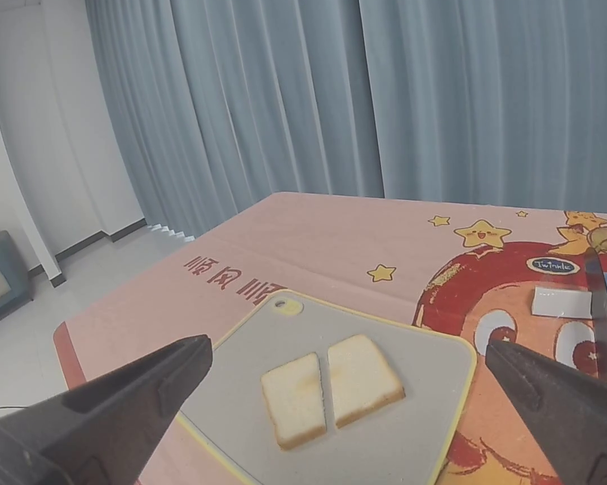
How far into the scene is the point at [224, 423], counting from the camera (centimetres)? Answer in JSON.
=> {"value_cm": 24.4}
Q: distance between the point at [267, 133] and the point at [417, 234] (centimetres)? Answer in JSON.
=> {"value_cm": 112.9}
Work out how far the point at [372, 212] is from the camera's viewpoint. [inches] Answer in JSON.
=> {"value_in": 21.0}
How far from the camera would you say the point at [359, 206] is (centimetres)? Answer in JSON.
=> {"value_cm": 57.1}
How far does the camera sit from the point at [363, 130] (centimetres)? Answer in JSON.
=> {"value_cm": 100.8}
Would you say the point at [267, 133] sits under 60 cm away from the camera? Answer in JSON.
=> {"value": false}
